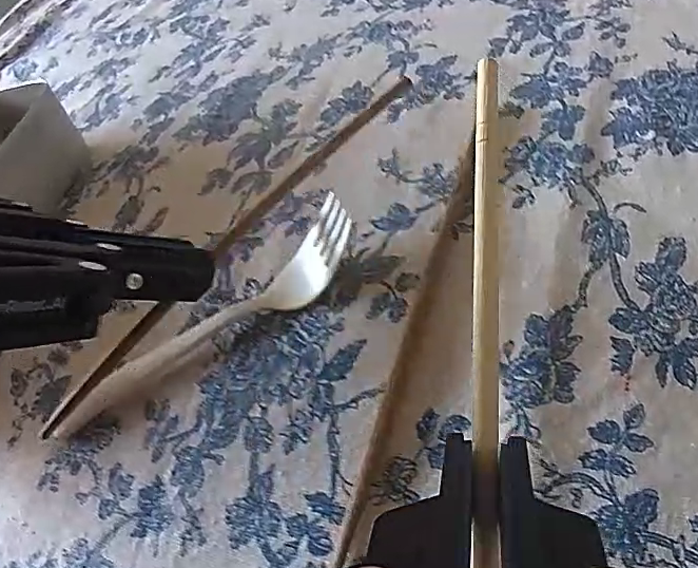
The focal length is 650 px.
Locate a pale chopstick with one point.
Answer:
(485,241)

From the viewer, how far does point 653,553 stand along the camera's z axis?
0.15m

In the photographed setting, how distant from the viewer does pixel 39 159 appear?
13.24 inches

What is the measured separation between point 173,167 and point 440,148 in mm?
146

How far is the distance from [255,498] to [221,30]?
1.116 feet

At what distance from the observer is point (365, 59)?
34.0 centimetres

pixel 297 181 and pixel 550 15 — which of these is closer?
pixel 297 181

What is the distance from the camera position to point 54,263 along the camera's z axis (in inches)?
5.90

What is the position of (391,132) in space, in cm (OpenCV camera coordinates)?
(1.8, -6.9, 29.1)

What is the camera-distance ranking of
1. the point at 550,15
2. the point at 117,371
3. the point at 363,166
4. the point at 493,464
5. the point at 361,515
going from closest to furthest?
1. the point at 493,464
2. the point at 361,515
3. the point at 117,371
4. the point at 363,166
5. the point at 550,15

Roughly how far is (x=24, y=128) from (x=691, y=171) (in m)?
0.33

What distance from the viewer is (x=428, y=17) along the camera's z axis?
35.1 cm

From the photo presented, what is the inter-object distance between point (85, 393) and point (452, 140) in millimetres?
188

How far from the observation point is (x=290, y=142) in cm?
31.2

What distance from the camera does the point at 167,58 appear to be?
16.91 inches

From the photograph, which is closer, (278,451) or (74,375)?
(278,451)

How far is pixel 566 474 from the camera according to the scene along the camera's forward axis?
17.0 centimetres

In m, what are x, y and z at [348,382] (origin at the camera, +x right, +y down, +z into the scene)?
(-0.001, 0.032, 0.214)
